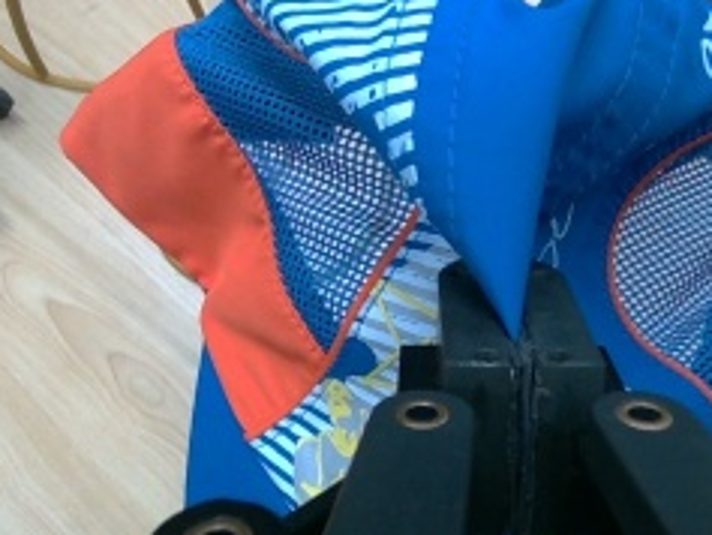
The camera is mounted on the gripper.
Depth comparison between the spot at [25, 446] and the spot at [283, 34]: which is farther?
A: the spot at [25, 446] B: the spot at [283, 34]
A: the spot at [25, 446]
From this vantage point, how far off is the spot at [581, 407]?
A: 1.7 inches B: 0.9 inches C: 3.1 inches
C: 3.1 inches
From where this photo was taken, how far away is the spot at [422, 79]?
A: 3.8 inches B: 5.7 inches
A: 3.8 inches
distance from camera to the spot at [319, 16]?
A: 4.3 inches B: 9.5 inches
A: 4.3 inches
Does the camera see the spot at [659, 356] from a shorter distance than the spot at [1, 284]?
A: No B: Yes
B: Yes
